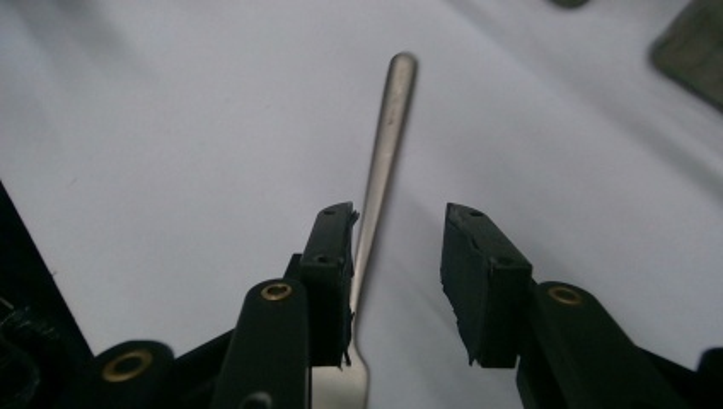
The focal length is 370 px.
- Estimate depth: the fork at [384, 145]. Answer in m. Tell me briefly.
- Depth: 0.164 m.
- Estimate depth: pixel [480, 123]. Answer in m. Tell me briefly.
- Depth: 0.160 m.
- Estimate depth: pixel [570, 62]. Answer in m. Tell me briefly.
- Depth: 0.160 m.
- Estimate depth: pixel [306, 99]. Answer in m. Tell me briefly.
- Depth: 0.177 m.
